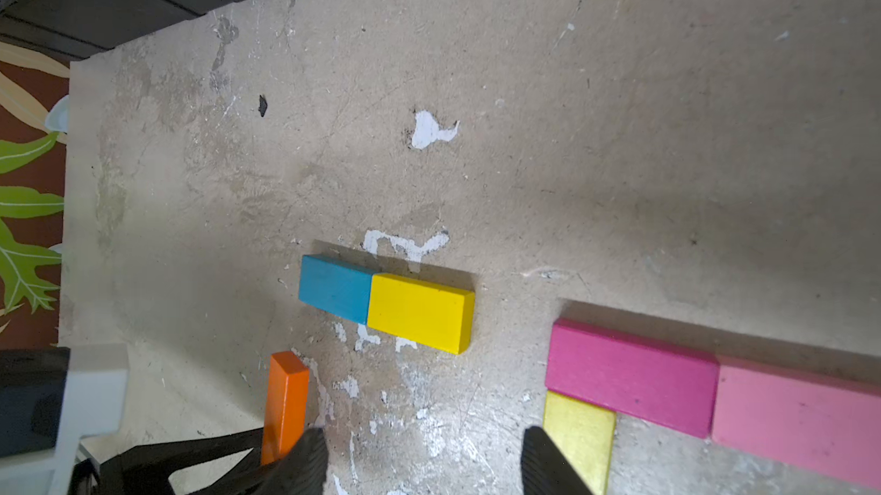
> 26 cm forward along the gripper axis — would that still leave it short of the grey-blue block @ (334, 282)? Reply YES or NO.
NO.
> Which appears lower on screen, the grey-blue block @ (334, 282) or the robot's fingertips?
The robot's fingertips.
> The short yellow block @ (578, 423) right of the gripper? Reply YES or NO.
YES.
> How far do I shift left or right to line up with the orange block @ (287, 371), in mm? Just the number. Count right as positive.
-79
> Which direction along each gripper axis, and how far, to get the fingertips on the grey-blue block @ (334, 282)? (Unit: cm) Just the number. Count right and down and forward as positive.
(-6, 4, 13)
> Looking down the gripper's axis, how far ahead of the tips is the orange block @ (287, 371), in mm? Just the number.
97
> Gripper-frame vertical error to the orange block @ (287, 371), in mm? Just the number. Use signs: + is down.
72
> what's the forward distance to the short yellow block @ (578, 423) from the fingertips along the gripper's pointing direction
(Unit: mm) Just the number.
48
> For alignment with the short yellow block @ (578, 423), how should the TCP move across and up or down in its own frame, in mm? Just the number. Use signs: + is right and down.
(69, 50)
